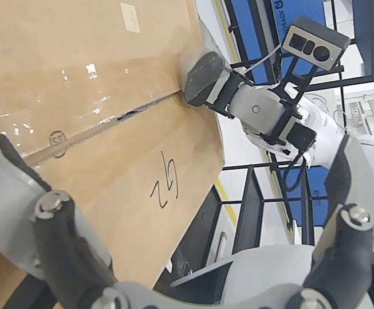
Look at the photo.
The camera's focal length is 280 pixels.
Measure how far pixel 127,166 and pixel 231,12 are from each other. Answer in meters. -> ~3.08 meters.
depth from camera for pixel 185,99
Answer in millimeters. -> ~270 millimeters.
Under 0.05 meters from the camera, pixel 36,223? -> No.
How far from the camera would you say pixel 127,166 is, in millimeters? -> ~182 millimeters.
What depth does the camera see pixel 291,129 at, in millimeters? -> ~261 millimeters.
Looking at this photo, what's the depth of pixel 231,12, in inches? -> ~110 inches.
